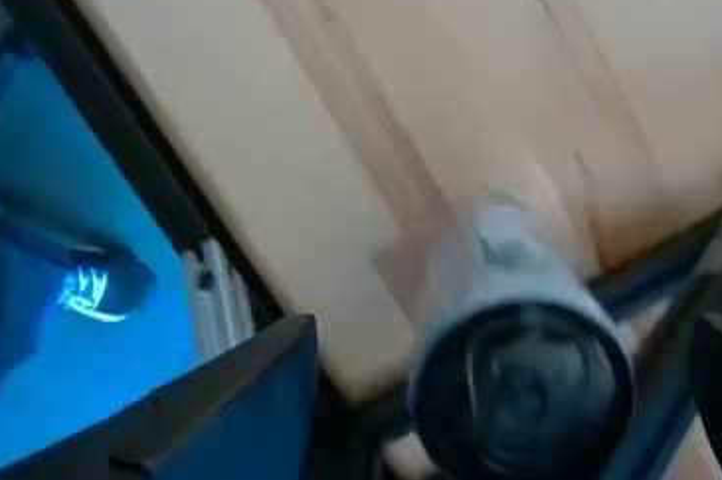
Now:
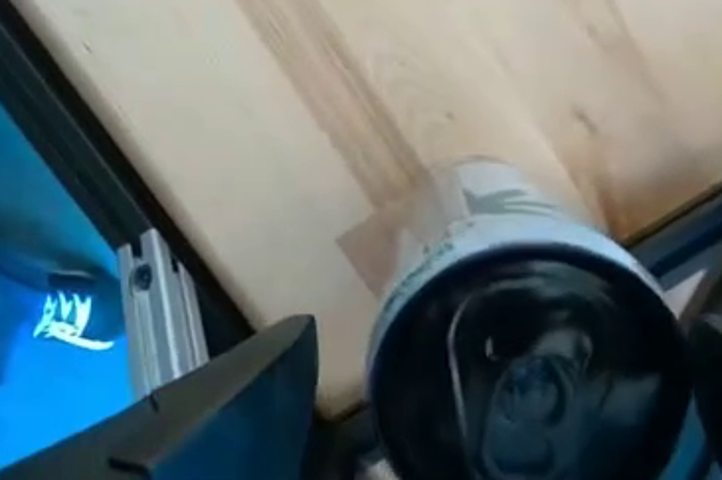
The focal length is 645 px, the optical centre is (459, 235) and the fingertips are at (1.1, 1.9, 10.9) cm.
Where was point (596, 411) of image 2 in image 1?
[569, 410]
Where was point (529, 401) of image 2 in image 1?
[522, 405]
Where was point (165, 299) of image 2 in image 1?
[224, 299]
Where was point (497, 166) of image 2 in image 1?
[506, 210]
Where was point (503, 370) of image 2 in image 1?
[504, 383]
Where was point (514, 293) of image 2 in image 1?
[518, 338]
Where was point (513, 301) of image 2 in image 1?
[518, 344]
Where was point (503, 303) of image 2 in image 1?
[511, 345]
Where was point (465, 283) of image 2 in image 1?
[482, 325]
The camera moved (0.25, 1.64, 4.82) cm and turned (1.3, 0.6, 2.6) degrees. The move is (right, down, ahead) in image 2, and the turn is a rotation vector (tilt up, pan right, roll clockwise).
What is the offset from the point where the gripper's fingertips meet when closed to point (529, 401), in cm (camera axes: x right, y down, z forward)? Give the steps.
Match in image 1: (522, 405)
Lens distortion: small
With the camera's turn undone = (522, 405) rotated by (-1.3, -0.6, -2.6) degrees = (524, 418)
Shift in y = 418 - 401 = 17 px
Pixels from centre = 418 - 235 = 183 px
Depth = (focal length × move down - pixels from centre × move ahead) / shift = (645 × 1.64 - 183 × 4.82) / 17 = (1057.8 - 882.06) / 17 = 175.74 / 17 = 10.3 cm
Right of the camera = (x - centre x) × depth / focal length = (529 - 459) × 10.3 / 645 = 1.1 cm
Down from the camera = (y - centre y) × depth / focal length = (401 - 235) × 10.3 / 645 = 2.7 cm
From the fingertips = (right, down, depth) - fingertips = (1.1, 2.7, 10.3) - (1.1, 1.9, 10.9) = (0.0, 0.8, -0.6) cm
Between the fingers? yes
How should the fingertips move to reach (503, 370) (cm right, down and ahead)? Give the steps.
Match in image 1: (504, 383)
Lens distortion: small, but the shift is too small to rely on once the turn is undone
Estimated depth ≈ 11.3 cm
Right of the camera = (x - centre x) × depth / focal length = (503 - 459) × 11.3 / 645 = 0.8 cm
Down from the camera = (y - centre y) × depth / focal length = (370 - 235) × 11.3 / 645 = 2.4 cm
From the fingertips = (right, down, depth) - fingertips = (0.8, 2.4, 11.3) - (1.1, 1.9, 10.9) = (-0.3, 0.5, 0.4) cm
Between the fingers? yes
